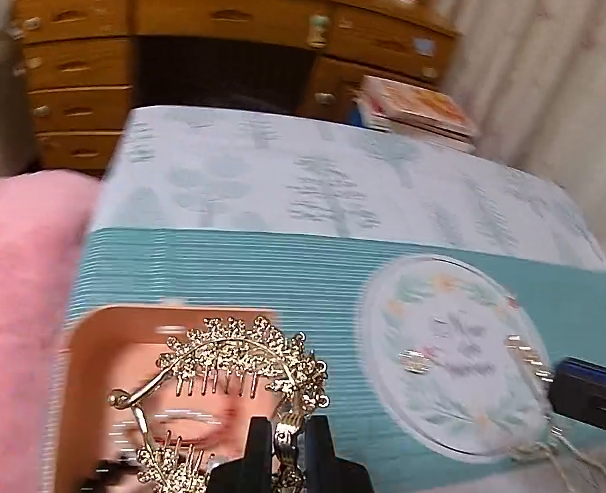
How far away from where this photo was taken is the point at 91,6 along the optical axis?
82.7 centimetres

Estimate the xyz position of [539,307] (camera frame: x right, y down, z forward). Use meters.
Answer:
(0.264, 0.055, 0.400)

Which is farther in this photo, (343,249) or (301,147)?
(301,147)

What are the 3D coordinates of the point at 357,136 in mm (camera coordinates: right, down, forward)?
(71, -146, 523)

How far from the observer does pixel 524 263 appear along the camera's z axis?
442 millimetres

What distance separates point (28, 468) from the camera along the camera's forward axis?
30.4cm

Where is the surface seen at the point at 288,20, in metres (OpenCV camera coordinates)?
(-0.029, -0.590, 0.946)

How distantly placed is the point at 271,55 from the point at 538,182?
75.2cm

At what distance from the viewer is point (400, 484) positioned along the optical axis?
244 mm

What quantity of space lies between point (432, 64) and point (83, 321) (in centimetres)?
111.5

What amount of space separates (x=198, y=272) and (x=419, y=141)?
0.38m

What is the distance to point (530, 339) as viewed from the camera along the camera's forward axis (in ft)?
1.20

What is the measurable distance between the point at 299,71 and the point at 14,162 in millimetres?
936

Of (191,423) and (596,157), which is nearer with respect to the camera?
(191,423)

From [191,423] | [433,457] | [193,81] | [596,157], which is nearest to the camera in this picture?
[191,423]

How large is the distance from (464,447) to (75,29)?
119.3cm

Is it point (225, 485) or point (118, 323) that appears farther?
point (118, 323)

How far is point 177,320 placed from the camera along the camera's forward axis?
0.832ft

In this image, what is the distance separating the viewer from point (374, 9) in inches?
36.59

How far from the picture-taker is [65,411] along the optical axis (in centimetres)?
19.4

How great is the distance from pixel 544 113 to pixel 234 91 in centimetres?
79.3

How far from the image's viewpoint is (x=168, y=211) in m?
0.37

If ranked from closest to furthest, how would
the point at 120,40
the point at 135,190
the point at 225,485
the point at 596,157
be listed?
the point at 225,485
the point at 135,190
the point at 596,157
the point at 120,40
